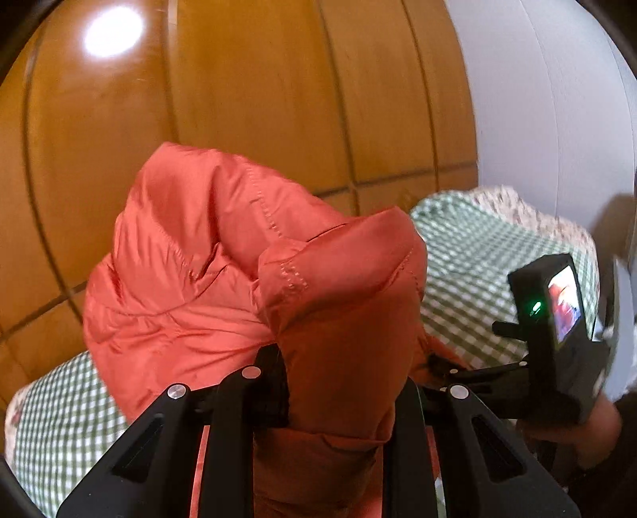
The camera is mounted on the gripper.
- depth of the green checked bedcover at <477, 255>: 45.1cm
